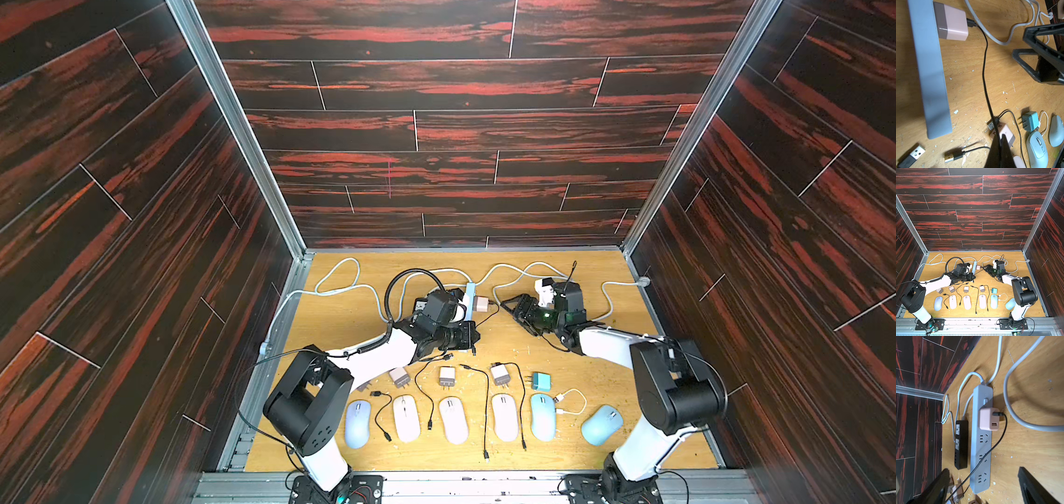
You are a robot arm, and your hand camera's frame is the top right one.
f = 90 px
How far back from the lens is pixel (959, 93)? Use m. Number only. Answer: 0.19
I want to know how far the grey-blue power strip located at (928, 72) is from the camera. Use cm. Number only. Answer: 13
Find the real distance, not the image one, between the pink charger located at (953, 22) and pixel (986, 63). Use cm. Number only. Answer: 10
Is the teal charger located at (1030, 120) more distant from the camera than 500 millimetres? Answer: no
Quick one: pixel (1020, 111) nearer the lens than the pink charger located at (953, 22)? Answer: no
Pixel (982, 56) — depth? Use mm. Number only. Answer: 221
